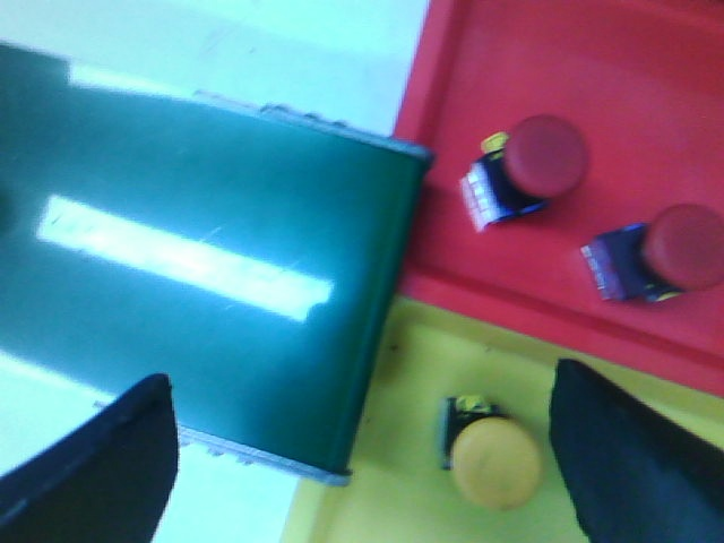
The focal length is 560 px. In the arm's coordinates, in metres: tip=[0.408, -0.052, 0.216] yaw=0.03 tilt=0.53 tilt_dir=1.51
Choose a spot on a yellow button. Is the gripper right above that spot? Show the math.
Yellow button: pixel (496, 455)
Where the gripper would land: (355, 383)
Offset right in the image ≈ 0.059 m
Offset up in the image ≈ -0.031 m
Image right, in the arm's axes = (cos(yaw), sin(yaw)) = (cos(0.03), sin(0.03)) = (1.000, 0.030)
Image up, in the arm's axes = (-sin(yaw), cos(yaw)) = (-0.030, 1.000)
Move = offset right × image right + offset up × image up = 0.059 × (1.000, 0.030) + (-0.031) × (-0.030, 1.000) = (0.060, -0.029) m
New position = tip + move = (0.408, -0.052) + (0.060, -0.029) = (0.468, -0.081) m
Length of the move = √(0.060² + (-0.029)²) = 0.067 m
Lined up (within 0.02 m)? 0.067 ≥ 0.02, so no
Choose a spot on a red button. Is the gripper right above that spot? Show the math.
Red button: pixel (546, 152)
Where the gripper would land: (355, 383)
Offset right in the image ≈ 0.086 m
Offset up in the image ≈ 0.098 m
Image right, in the arm's axes = (cos(yaw), sin(yaw)) = (cos(0.03), sin(0.03)) = (1.000, 0.030)
Image up, in the arm's axes = (-sin(yaw), cos(yaw)) = (-0.030, 1.000)
Move = offset right × image right + offset up × image up = 0.086 × (1.000, 0.030) + 0.098 × (-0.030, 1.000) = (0.083, 0.101) m
New position = tip + move = (0.408, -0.052) + (0.083, 0.101) = (0.491, 0.049) m
Length of the move = √(0.083² + 0.101²) = 0.131 m
Lined up (within 0.02 m)? 0.131 ≥ 0.02, so no
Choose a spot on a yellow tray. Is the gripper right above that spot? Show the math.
Yellow tray: pixel (438, 353)
Where the gripper would land: (355, 383)
Offset right in the image ≈ 0.049 m
Offset up in the image ≈ 0.013 m
Image right, in the arm's axes = (cos(yaw), sin(yaw)) = (cos(0.03), sin(0.03)) = (1.000, 0.030)
Image up, in the arm's axes = (-sin(yaw), cos(yaw)) = (-0.030, 1.000)
Move = offset right × image right + offset up × image up = 0.049 × (1.000, 0.030) + 0.013 × (-0.030, 1.000) = (0.049, 0.014) m
New position = tip + move = (0.408, -0.052) + (0.049, 0.014) = (0.457, -0.038) m
Length of the move = √(0.049² + 0.014²) = 0.051 m
Lined up (within 0.02 m)? 0.051 ≥ 0.02, so no
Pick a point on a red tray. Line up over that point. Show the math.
Red tray: pixel (631, 68)
Where the gripper would land: (355, 383)
Offset right in the image ≈ 0.169 m
Offset up in the image ≈ 0.177 m
Image right, in the arm's axes = (cos(yaw), sin(yaw)) = (cos(0.03), sin(0.03)) = (1.000, 0.030)
Image up, in the arm's axes = (-sin(yaw), cos(yaw)) = (-0.030, 1.000)
Move = offset right × image right + offset up × image up = 0.169 × (1.000, 0.030) + 0.177 × (-0.030, 1.000) = (0.164, 0.182) m
New position = tip + move = (0.408, -0.052) + (0.164, 0.182) = (0.572, 0.130) m
Length of the move = √(0.164² + 0.182²) = 0.245 m
Lined up to begin with (within 0.02 m)? 0.245 ≥ 0.02, so no
